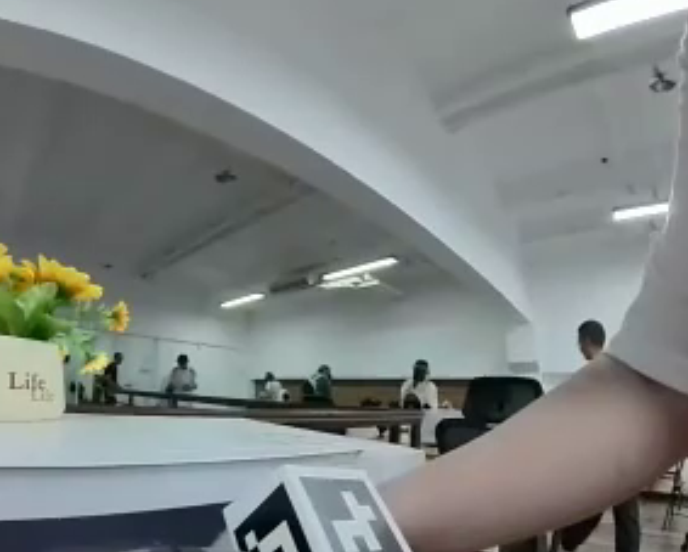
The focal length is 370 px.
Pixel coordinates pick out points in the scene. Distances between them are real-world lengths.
**Question:** how far the point at (441, 86) from the point at (6, 188)
**Answer:** 3.98 metres.

**Question:** Checking: how far is the point at (336, 74) from my camera right now?
**Answer:** 2.14 metres.

**Question:** Camera distance of the point at (49, 210)?
**Answer:** 3.10 metres.

**Question:** Which is the far one, the point at (190, 154) or the point at (502, 327)?
**Answer:** The point at (502, 327).

**Question:** Is the point at (6, 188) at less than 5 metres from the camera?
**Answer:** Yes.

